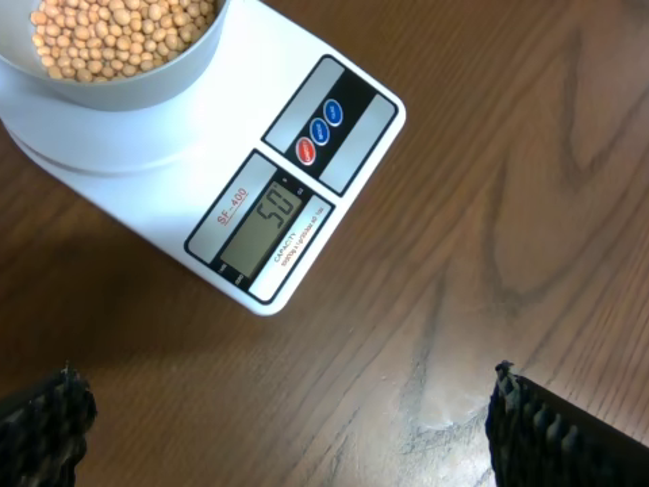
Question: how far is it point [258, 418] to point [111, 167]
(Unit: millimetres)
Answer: 150 millimetres

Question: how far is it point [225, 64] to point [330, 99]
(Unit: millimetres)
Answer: 62 millimetres

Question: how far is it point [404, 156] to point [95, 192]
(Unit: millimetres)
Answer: 178 millimetres

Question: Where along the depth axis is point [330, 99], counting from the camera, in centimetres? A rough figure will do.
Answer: 25 centimetres

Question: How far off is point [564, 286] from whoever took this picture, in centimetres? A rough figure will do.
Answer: 27 centimetres

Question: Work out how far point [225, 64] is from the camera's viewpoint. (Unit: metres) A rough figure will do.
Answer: 0.23 metres

